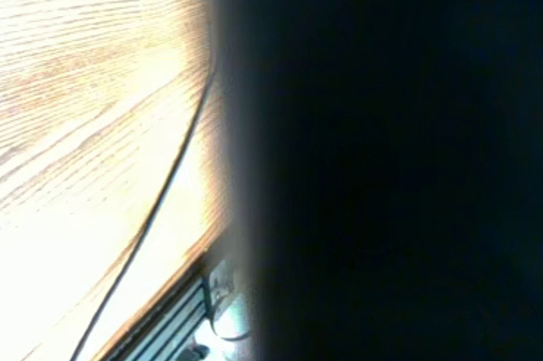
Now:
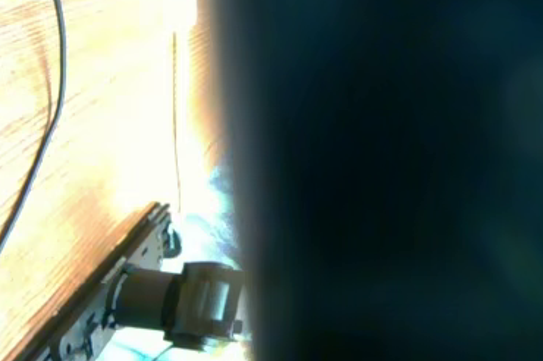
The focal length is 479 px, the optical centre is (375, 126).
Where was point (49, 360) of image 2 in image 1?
[201, 289]
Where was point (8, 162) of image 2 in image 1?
[178, 106]
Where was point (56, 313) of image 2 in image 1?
[206, 250]
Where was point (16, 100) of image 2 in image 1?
[188, 51]
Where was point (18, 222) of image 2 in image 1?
[183, 162]
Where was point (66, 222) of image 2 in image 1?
[219, 168]
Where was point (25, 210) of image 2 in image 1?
[189, 152]
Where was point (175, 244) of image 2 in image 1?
hidden
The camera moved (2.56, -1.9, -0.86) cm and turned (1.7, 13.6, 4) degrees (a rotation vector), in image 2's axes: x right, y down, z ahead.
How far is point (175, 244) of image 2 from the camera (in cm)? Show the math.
Match in image 1: hidden, so can't triangulate
Depth ~ 68.7 cm
